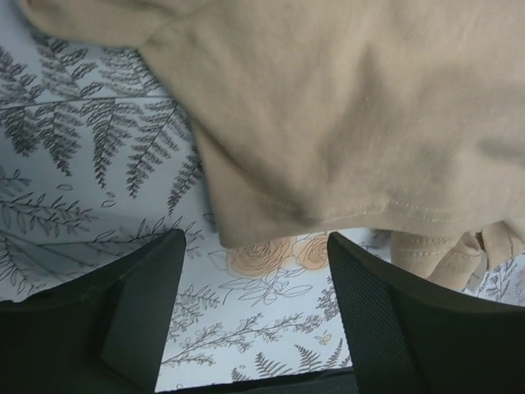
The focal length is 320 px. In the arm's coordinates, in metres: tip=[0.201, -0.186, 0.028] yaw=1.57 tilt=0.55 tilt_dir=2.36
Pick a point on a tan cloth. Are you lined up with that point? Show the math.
Tan cloth: pixel (343, 114)
Spot straight below the gripper: (249, 234)
Error right in the image ~ 0.035 m
Error up in the image ~ 0.056 m
Image right, in the arm's axes = (cos(yaw), sin(yaw)) = (cos(1.57), sin(1.57)) = (0.001, 1.000)
Image up, in the arm's axes = (-sin(yaw), cos(yaw)) = (-1.000, 0.001)
Move = error right * image right + error up * image up = 0.035 * (0.001, 1.000) + 0.056 * (-1.000, 0.001) = (-0.056, 0.035) m
Target = tip + move = (0.201, -0.186) + (-0.056, 0.035) = (0.145, -0.151) m
Length of the move = sqrt((-0.056)**2 + 0.035**2) = 0.066 m
Lined up (within 0.02 m)? 0.066 >= 0.02, so no
